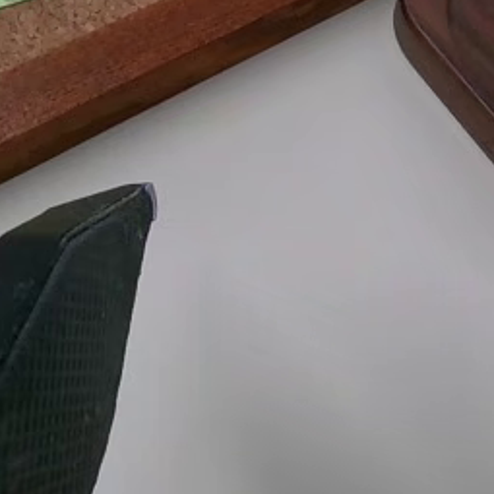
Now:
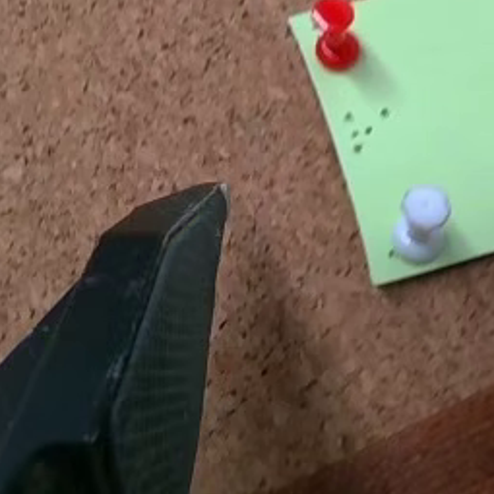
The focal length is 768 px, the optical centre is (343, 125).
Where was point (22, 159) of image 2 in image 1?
out of view
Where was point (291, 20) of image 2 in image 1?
out of view
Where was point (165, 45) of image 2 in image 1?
out of view
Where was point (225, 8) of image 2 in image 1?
out of view
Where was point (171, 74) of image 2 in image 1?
out of view
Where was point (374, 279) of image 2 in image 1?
out of view
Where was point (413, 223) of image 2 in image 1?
out of view
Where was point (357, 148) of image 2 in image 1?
out of view
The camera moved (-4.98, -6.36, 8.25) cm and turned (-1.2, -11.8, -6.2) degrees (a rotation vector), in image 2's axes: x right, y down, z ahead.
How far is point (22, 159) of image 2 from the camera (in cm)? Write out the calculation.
Match in image 1: out of view, so can't triangulate
Estimated depth ≈ 12.5 cm
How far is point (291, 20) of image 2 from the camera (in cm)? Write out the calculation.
Match in image 1: out of view, so can't triangulate
Estimated depth ≈ 13.7 cm
